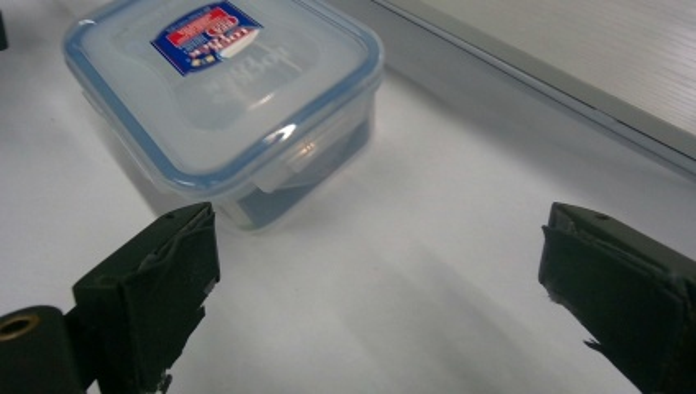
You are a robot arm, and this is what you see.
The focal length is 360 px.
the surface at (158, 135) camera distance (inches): 4.7
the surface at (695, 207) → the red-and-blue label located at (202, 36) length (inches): 8.1
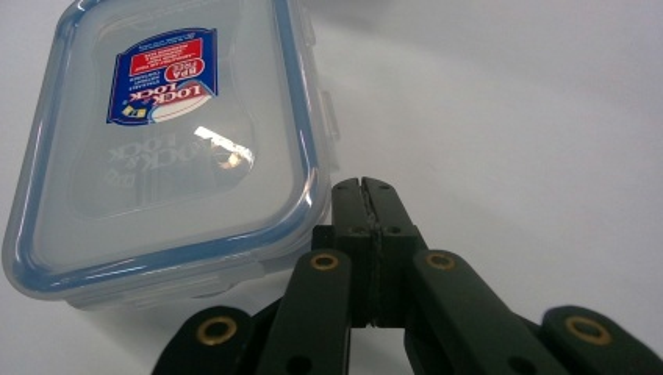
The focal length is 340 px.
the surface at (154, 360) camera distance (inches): 5.0
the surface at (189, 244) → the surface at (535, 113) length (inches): 5.7
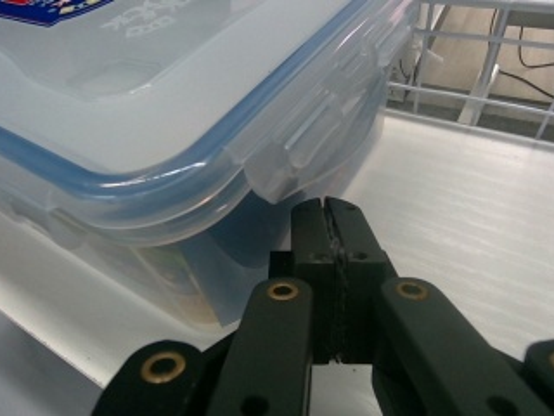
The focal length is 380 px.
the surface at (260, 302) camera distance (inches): 2.8
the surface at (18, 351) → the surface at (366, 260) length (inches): 15.0
